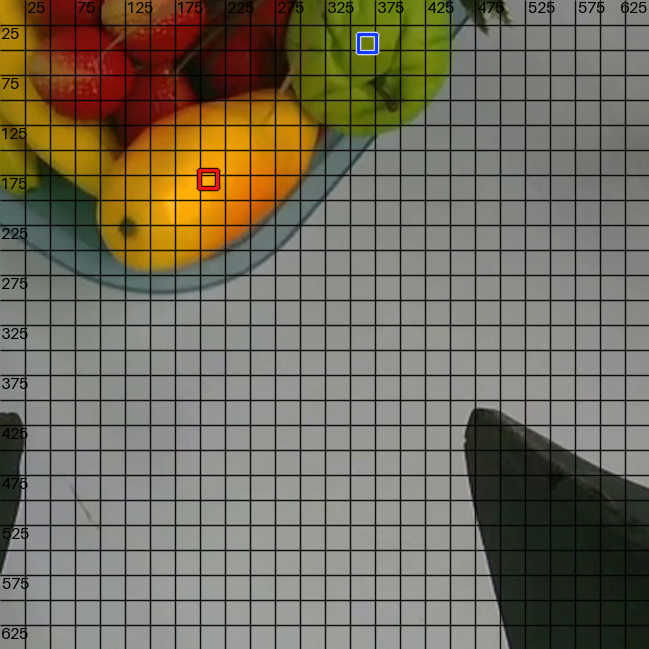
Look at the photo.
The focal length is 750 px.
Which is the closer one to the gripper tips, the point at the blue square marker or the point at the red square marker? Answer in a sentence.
When the point at the blue square marker and the point at the red square marker are compared by distance to the fingertips, the closer is the point at the red square marker.
